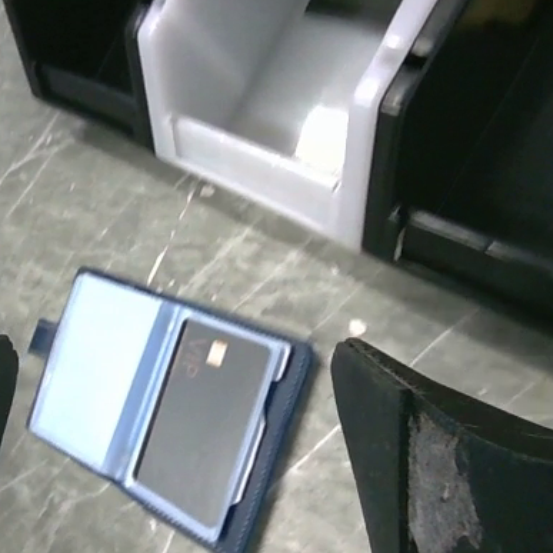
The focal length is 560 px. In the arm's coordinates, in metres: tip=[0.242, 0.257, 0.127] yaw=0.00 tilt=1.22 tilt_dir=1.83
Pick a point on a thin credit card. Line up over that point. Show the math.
Thin credit card: pixel (192, 456)
Where the gripper would land: (343, 378)
Error right in the image ≈ -0.071 m
Error up in the image ≈ -0.034 m
Image right, in the arm's axes = (cos(yaw), sin(yaw)) = (cos(0.00), sin(0.00)) = (1.000, 0.000)
Image up, in the arm's axes = (-sin(yaw), cos(yaw)) = (0.000, 1.000)
Move = error right × image right + error up × image up = -0.071 × (1.000, 0.000) + (-0.034) × (0.000, 1.000) = (-0.071, -0.034) m
Goal = tip + move = (0.242, 0.257) + (-0.071, -0.034) = (0.171, 0.223) m
Distance to move = √((-0.071)² + (-0.034)²) = 0.079 m
Lined up already (within 0.02 m)? 0.079 ≥ 0.02, so no
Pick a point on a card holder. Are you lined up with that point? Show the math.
Card holder: pixel (166, 395)
Where the gripper would land: (343, 378)
Error right in the image ≈ -0.087 m
Error up in the image ≈ -0.005 m
Image right, in the arm's axes = (cos(yaw), sin(yaw)) = (cos(0.00), sin(0.00)) = (1.000, 0.000)
Image up, in the arm's axes = (-sin(yaw), cos(yaw)) = (0.000, 1.000)
Move = error right × image right + error up × image up = -0.087 × (1.000, 0.000) + (-0.005) × (0.000, 1.000) = (-0.087, -0.005) m
Goal = tip + move = (0.242, 0.257) + (-0.087, -0.005) = (0.155, 0.252) m
Distance to move = √((-0.087)² + (-0.005)²) = 0.087 m
Lined up (within 0.02 m)? 0.087 ≥ 0.02, so no
